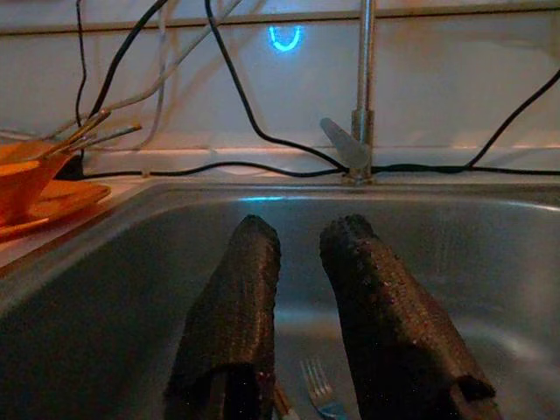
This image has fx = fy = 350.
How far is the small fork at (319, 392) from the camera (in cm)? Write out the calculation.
Physical size ≈ 2.5 cm
Edge pixels: (310, 398), (331, 387)
Apparent size = √((331 − 310)² + (398 − 387)²) = 24 px
Distance from the camera = focal length × physical size / apparent size = 350 × 2.5 / 24 = 36.5 cm
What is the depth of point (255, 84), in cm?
46.2
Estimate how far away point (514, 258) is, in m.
0.373
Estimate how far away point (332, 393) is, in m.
0.350
